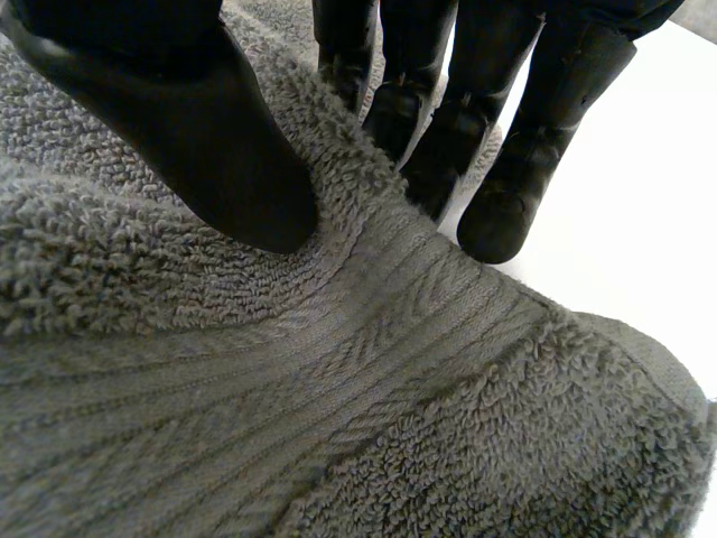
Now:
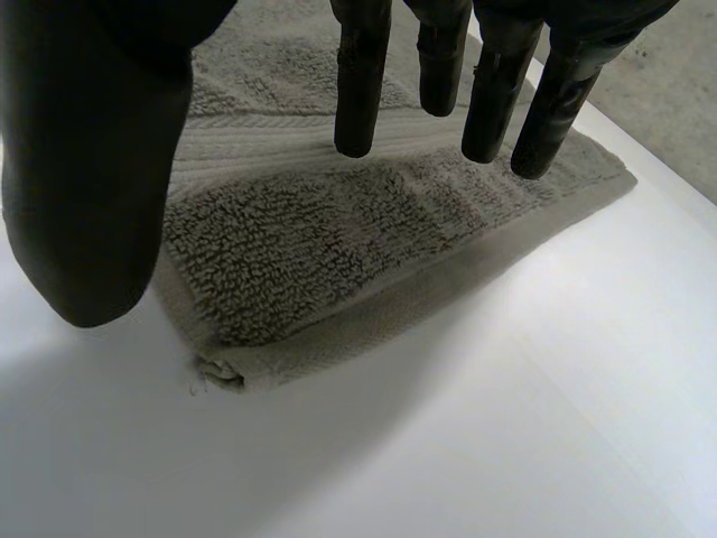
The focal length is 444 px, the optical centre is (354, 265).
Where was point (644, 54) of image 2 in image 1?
out of view
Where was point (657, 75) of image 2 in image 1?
out of view
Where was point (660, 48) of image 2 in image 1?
out of view
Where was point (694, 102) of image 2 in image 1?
out of view
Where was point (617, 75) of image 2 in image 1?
out of view
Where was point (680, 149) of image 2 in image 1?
out of view
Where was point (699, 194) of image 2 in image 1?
out of view
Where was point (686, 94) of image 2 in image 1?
out of view
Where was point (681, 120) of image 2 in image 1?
out of view
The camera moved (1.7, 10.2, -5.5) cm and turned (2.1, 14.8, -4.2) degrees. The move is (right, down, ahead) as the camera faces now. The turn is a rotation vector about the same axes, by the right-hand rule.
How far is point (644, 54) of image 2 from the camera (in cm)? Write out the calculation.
Match in image 1: out of view, so can't triangulate
Depth ~ 54.3 cm
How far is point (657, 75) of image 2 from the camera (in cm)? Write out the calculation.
Match in image 1: out of view, so can't triangulate
Depth ~ 54.1 cm
